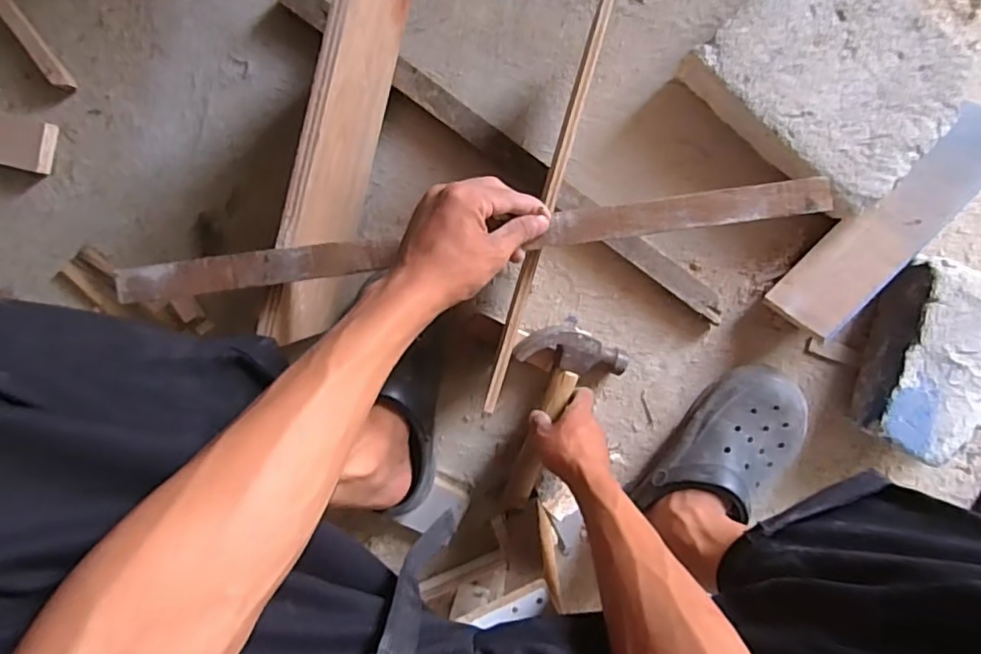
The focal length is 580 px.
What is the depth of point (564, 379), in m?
0.638
